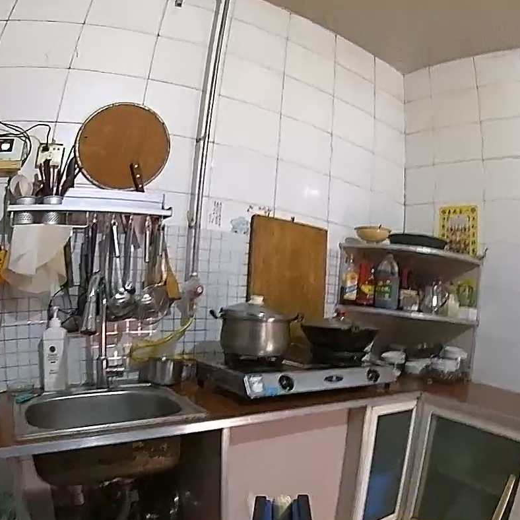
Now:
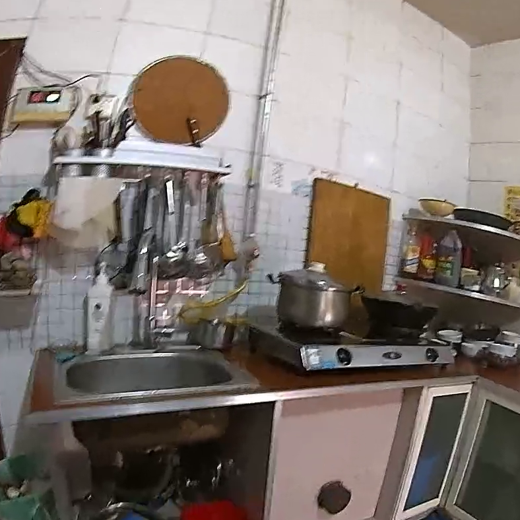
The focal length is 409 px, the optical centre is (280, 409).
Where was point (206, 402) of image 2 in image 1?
[157, 433]
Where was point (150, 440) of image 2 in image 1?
[108, 472]
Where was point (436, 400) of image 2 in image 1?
[381, 418]
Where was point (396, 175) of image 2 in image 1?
[331, 206]
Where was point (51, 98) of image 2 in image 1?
[4, 147]
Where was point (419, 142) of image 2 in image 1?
[353, 172]
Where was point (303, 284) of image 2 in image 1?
[244, 317]
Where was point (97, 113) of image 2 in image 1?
[47, 161]
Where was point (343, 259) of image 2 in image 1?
[284, 290]
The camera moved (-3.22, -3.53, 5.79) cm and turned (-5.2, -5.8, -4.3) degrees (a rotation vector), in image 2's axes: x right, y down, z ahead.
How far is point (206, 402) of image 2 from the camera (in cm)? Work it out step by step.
In image 1: (157, 433)
Lens distortion: small
With the camera's turn undone = (157, 433) rotated by (5.2, 5.8, 4.3) degrees = (201, 388)
Shift in y = 388 - 402 = -14 px
Pixels from centre = 388 - 409 = -21 px
Depth = (focal length * move down - pixels from centre * move ahead) / shift = (409 * (-3.53) - (-21) * 5.79) / (-14) = (-1443.77 - (-121.59)) / (-14) = -1322.18 / (-14) = 94.4 cm
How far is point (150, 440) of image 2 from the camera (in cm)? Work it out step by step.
In image 1: (108, 472)
Lens distortion: too large to triangulate
Depth ≈ 99.3 cm
